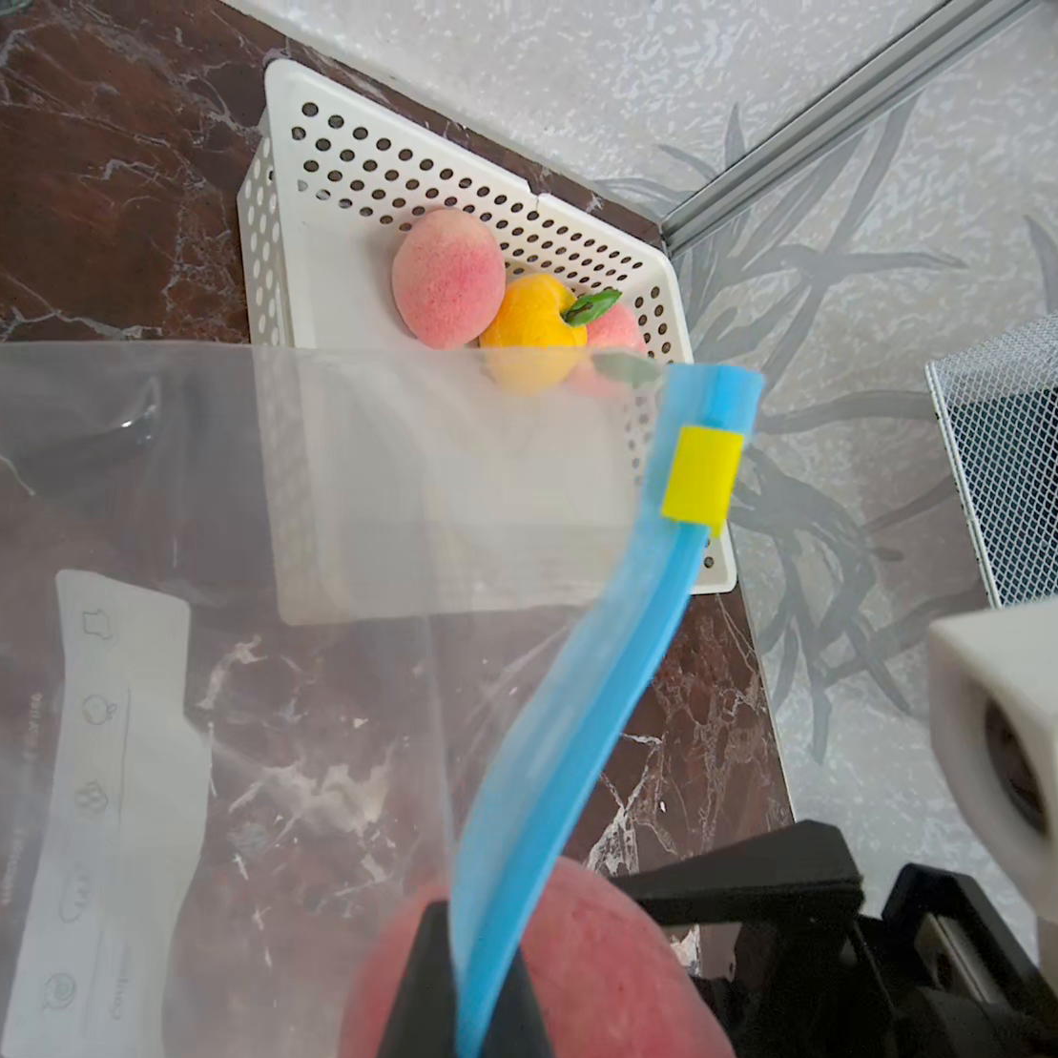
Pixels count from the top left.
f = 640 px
**What's the depth of the white perforated basket at 347,173 in this frame? (Unit: mm) Reply in plain English.**
Relative to the camera, the white perforated basket at 347,173 sits at a depth of 371 millimeters.

**How far should the jaws open to grab the peach at 448,259? (Unit: mm) Reply in plain English.**
Side to side, the width of the peach at 448,259 is about 70 millimeters.

